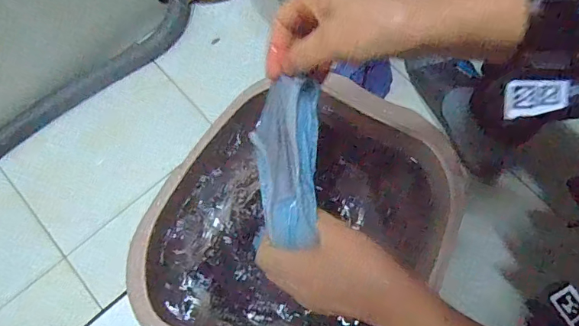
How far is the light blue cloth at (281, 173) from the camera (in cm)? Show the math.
Endpoints: (285, 75), (283, 247)
Physical span ≈ 14.3 cm
Apparent span = sqrt((285 - 283)^2 + (247 - 75)^2) = 172 px
Focal length ≈ 440 px
Depth = focal length * physical span / apparent span = 440 * 14.3 / 172 = 36.6 cm
